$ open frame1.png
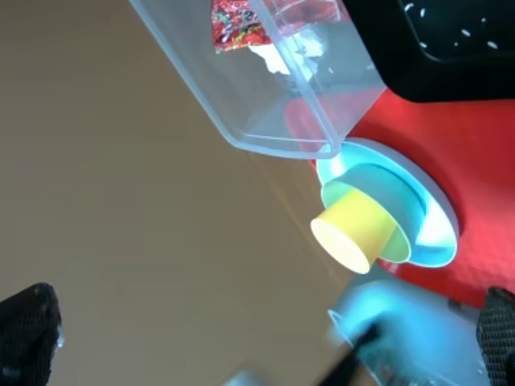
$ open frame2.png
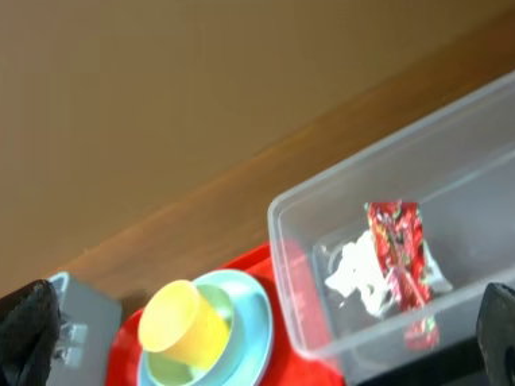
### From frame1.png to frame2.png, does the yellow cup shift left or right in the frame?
left

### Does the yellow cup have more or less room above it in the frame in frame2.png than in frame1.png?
more

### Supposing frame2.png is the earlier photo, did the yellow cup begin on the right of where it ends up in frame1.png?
no

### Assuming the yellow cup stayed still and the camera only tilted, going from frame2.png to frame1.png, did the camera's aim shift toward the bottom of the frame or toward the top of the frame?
toward the bottom of the frame

